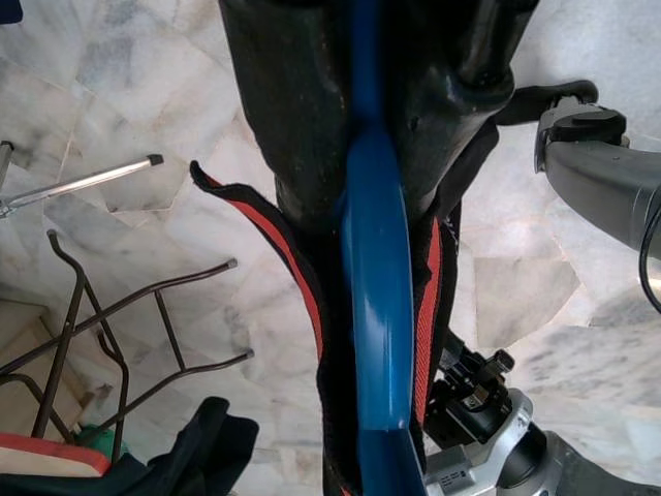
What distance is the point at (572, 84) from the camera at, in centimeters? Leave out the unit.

68.7

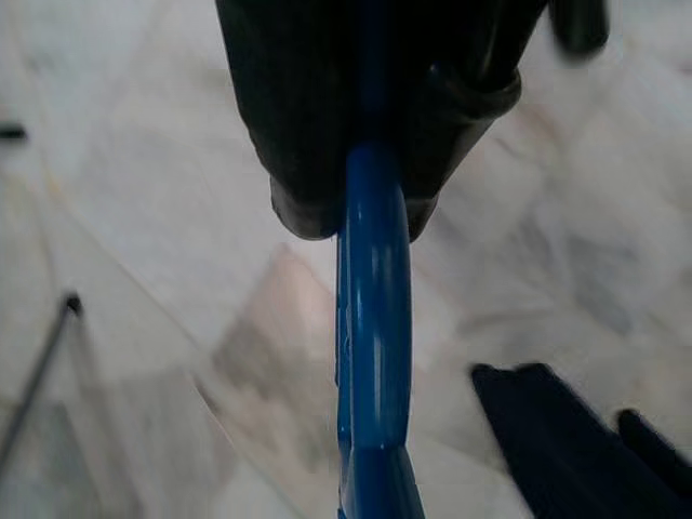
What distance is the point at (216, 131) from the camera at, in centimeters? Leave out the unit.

63.6

